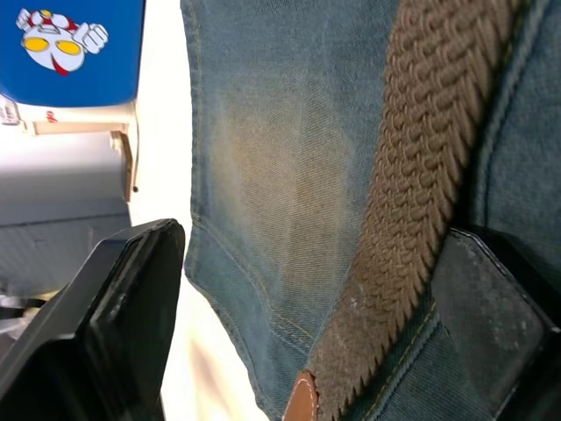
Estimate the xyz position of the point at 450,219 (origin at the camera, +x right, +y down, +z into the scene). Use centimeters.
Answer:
(4.1, 0.3, 8.2)

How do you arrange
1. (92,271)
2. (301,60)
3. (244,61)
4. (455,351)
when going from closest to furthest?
1. (92,271)
2. (455,351)
3. (301,60)
4. (244,61)

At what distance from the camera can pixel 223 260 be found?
27.7 cm

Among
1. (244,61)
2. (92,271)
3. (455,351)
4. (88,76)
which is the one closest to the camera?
(92,271)

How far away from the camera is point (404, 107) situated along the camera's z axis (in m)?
0.09

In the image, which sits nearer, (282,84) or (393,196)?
(393,196)

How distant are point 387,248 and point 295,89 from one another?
3.40 inches

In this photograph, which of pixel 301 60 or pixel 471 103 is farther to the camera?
pixel 301 60

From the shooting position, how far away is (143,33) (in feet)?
1.55

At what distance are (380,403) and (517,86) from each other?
0.320 ft

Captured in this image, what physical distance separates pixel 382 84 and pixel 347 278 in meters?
0.06

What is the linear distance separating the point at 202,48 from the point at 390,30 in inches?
8.00

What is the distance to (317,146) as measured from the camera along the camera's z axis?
0.14m

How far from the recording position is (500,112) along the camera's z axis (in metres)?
0.07

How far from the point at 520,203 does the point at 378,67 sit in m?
0.05

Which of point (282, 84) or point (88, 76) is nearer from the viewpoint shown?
point (282, 84)

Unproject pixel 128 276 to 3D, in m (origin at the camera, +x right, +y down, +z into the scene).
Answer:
(-0.029, 0.013, 0.065)

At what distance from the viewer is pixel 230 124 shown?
0.762ft

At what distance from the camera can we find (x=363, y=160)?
0.375 ft

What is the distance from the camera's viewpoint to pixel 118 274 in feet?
0.21

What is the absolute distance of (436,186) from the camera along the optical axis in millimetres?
83

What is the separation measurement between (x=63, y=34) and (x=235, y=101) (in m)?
0.35

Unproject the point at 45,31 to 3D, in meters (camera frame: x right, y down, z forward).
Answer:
(-0.290, -0.216, 0.419)
